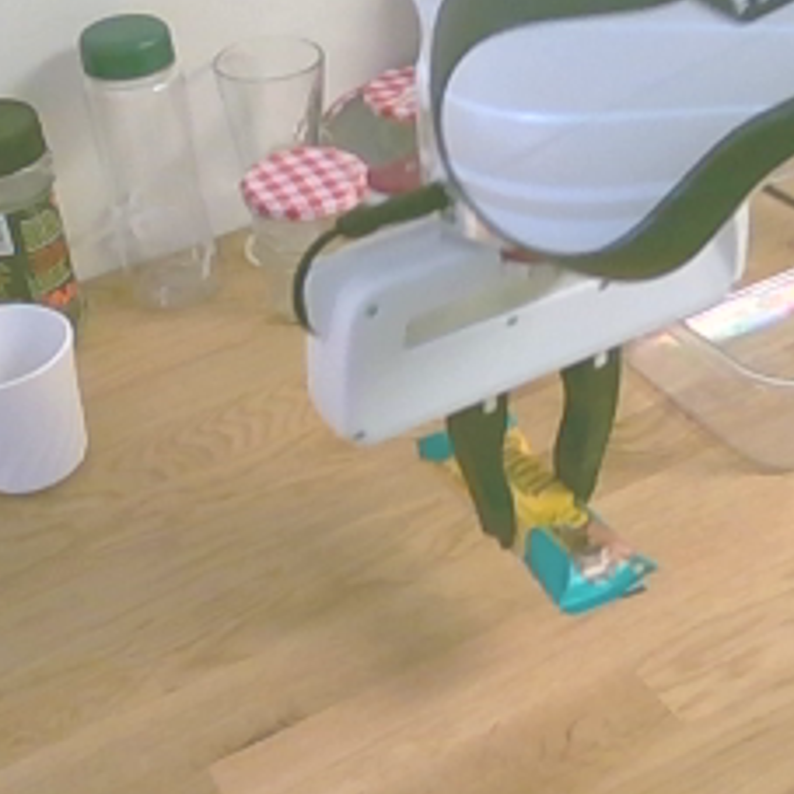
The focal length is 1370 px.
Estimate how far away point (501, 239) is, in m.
0.389
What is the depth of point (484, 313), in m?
0.546
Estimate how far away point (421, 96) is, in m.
0.511
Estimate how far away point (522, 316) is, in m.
0.554
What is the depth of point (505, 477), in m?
0.608
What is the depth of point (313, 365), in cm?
54.6
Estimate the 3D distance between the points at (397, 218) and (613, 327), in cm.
11.7
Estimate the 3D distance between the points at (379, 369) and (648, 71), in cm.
21.6
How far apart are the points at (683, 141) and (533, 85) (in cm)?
4.2
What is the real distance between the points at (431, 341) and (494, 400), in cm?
5.4
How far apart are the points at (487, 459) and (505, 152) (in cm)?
24.9
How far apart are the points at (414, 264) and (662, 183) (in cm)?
18.4
